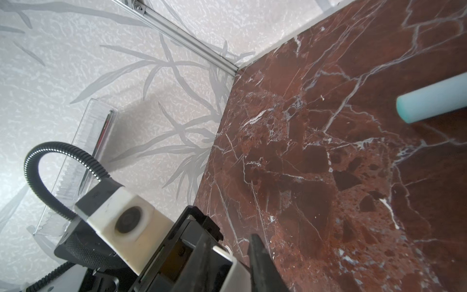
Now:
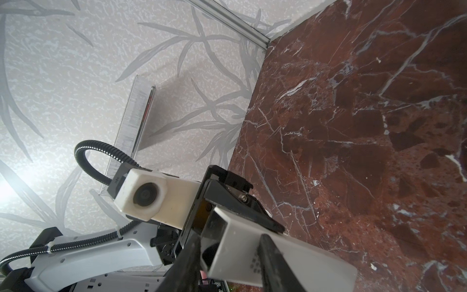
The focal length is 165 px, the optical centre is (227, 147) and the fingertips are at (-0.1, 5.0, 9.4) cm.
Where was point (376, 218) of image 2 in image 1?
[324, 264]
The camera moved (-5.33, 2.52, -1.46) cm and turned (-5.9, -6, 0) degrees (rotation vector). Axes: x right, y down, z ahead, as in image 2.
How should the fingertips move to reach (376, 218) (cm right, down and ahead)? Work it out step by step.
Same point in image 1: (324, 264)
Lens distortion: small
Without the rotation = (324, 264) rotated by (5.9, 6, 0) degrees = (341, 247)
Disparity in x = 341 − 376 = -35 px
Pixels from centre = 341 − 227 = 114 px
Depth = (focal length × move right − pixels from centre × move ahead) ÷ disparity = (165 × (-5.33) − 114 × (-1.46)) ÷ (-35) = (-879.45 − (-166.44)) ÷ (-35) = -713.01 ÷ (-35) = 20.4 cm
Right of the camera ≈ 18.5 cm
Down from the camera ≈ 8.2 cm
Offset = (right, down, depth) − fingertips = (18.5, 8.2, 20.4) − (-0.1, 5.0, 9.4) = (18.6, 3.2, 11.0) cm
Would the fingertips close on that exact spot? no
